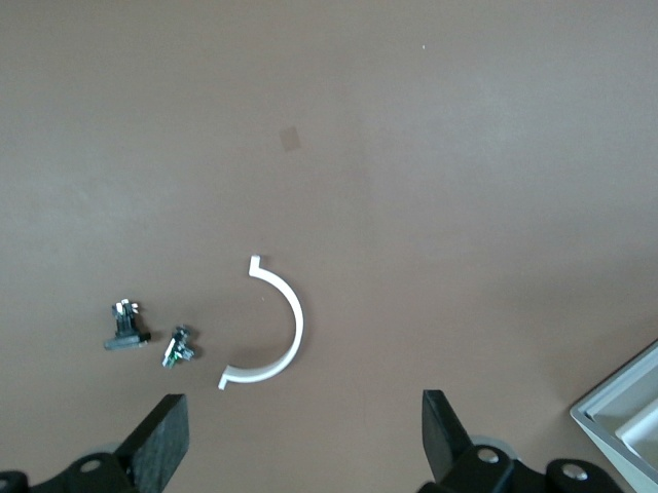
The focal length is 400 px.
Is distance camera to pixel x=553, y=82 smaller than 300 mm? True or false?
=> false
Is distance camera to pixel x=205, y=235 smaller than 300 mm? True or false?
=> false
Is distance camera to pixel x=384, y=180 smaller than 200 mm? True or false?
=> false
